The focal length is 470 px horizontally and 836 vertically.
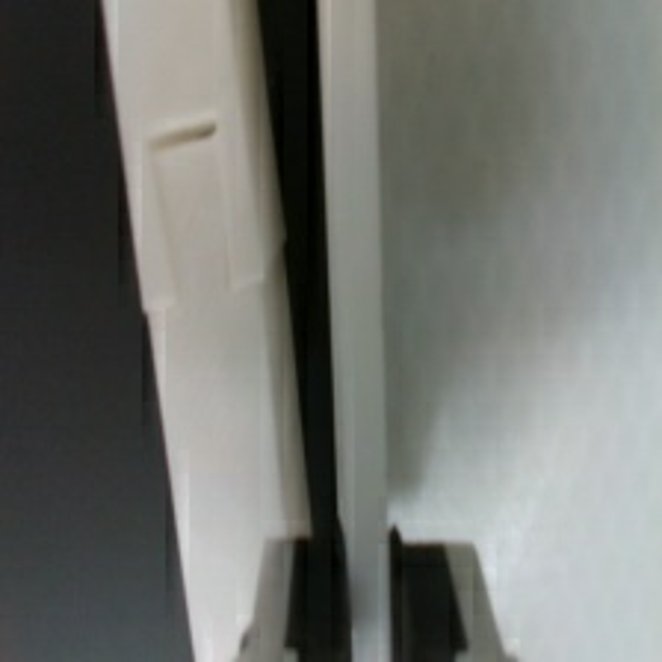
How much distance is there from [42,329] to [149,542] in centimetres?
3.9

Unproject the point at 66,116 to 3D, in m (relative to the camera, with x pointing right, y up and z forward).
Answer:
(-0.061, 0.027, 0.107)

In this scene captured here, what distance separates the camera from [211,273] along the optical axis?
7.9 centimetres

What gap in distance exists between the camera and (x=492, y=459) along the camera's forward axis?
88 millimetres

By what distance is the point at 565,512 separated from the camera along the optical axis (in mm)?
89

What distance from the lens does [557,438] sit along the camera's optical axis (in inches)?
3.42

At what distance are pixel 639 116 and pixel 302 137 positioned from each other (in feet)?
0.241

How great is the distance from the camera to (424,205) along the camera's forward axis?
0.269 feet

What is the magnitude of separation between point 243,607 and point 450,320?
0.048m

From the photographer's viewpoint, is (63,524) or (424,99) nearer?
(424,99)

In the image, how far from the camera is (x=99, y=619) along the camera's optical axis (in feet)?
0.402

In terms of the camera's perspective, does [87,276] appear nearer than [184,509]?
No

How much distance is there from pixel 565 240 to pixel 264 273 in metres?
0.053

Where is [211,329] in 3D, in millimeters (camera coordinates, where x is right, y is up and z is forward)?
(-21, 0, 80)

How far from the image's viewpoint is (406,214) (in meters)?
0.082

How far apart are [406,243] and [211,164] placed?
0.034 meters

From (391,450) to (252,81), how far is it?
45 millimetres

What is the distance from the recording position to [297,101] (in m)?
0.102

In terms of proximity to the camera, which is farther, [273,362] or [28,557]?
[28,557]

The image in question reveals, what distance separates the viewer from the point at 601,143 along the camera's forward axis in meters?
0.101

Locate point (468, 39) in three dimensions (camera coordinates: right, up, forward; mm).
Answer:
(22, 27, 78)
